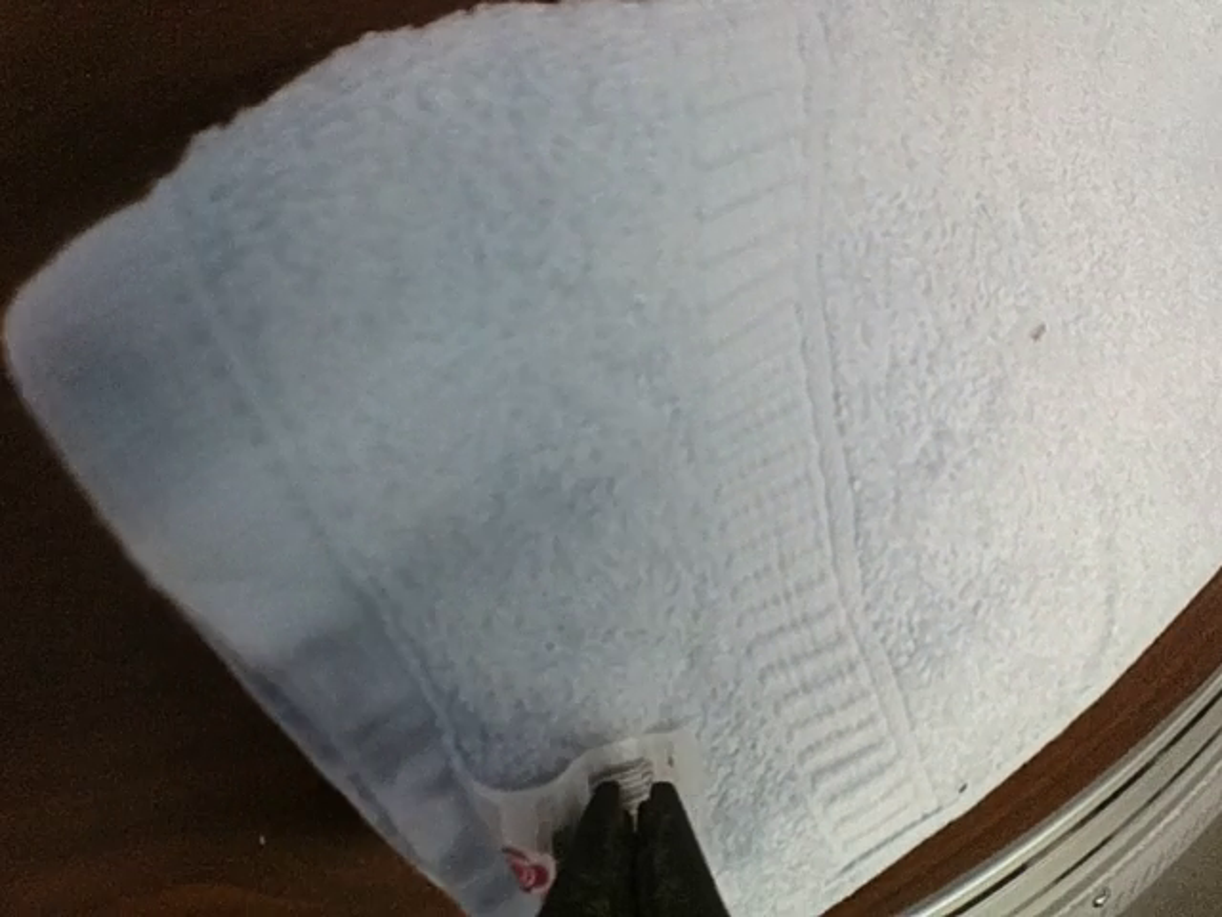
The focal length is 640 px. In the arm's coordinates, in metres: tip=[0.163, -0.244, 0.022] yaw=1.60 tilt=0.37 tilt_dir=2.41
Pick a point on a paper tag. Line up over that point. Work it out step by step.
Paper tag: pixel (531, 820)
Going straight down, the gripper lands at: (630, 803)
Offset right in the picture ≈ -0.016 m
Offset up in the picture ≈ -0.004 m
Picture right, in the arm's axes = (cos(yaw), sin(yaw)) = (cos(1.60), sin(1.60)) = (-0.029, 1.000)
Picture up, in the arm's axes = (-sin(yaw), cos(yaw)) = (-1.000, -0.029)
Move = offset right × picture right + offset up × picture up = -0.016 × (-0.029, 1.000) + (-0.004) × (-1.000, -0.029) = (0.004, -0.016) m
Target = tip + move = (0.163, -0.244) + (0.004, -0.016) = (0.167, -0.260) m
Distance to move = √(0.004² + (-0.016)²) = 0.016 m
Lined up before moving (within 0.02 m)? 0.016 < 0.02, so yes
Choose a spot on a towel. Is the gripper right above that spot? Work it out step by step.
Towel: pixel (592, 373)
Going straight down, the gripper lands at: (630, 803)
Offset right in the picture ≈ -0.004 m
Offset up in the picture ≈ 0.067 m
Picture right, in the arm's axes = (cos(yaw), sin(yaw)) = (cos(1.60), sin(1.60)) = (-0.029, 1.000)
Picture up, in the arm's axes = (-sin(yaw), cos(yaw)) = (-1.000, -0.029)
Move = offset right × picture right + offset up × picture up = -0.004 × (-0.029, 1.000) + 0.067 × (-1.000, -0.029) = (-0.067, -0.006) m
Target = tip + move = (0.163, -0.244) + (-0.067, -0.006) = (0.096, -0.250) m
Distance to move = √((-0.067)² + (-0.006)²) = 0.067 m
Lined up (within 0.02 m)? 0.067 ≥ 0.02, so no
